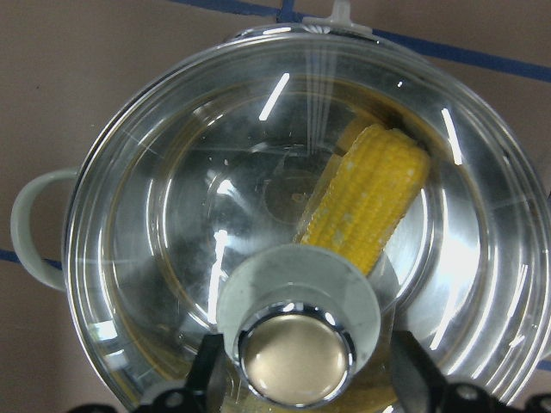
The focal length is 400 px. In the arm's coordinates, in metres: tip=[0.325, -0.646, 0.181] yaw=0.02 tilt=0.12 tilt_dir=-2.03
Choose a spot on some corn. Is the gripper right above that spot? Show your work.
Corn: pixel (381, 174)
Spot straight below the gripper: (307, 353)
Gap right in the picture ~ 0.043 m
Gap up in the picture ~ 0.062 m
Picture right, in the arm's axes = (cos(yaw), sin(yaw)) = (cos(0.02), sin(0.02)) = (1.000, 0.020)
Picture up, in the arm's axes = (-sin(yaw), cos(yaw)) = (-0.020, 1.000)
Move = gap right * picture right + gap up * picture up = 0.043 * (1.000, 0.020) + 0.062 * (-0.020, 1.000) = (0.042, 0.063) m
New position = tip + move = (0.325, -0.646) + (0.042, 0.063) = (0.367, -0.583) m
Distance to move = sqrt(0.042**2 + 0.063**2) = 0.076 m
Lined up (within 0.02 m)? 0.076 >= 0.02, so no
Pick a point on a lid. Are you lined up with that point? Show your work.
Lid: pixel (198, 180)
Spot straight below the gripper: (307, 353)
Gap right in the picture ~ -0.074 m
Gap up in the picture ~ 0.053 m
Picture right, in the arm's axes = (cos(yaw), sin(yaw)) = (cos(0.02), sin(0.02)) = (1.000, 0.020)
Picture up, in the arm's axes = (-sin(yaw), cos(yaw)) = (-0.020, 1.000)
Move = gap right * picture right + gap up * picture up = -0.074 * (1.000, 0.020) + 0.053 * (-0.020, 1.000) = (-0.075, 0.052) m
New position = tip + move = (0.325, -0.646) + (-0.075, 0.052) = (0.250, -0.594) m
Distance to move = sqrt((-0.075)**2 + 0.052**2) = 0.091 m
Lined up (within 0.02 m)? 0.091 >= 0.02, so no
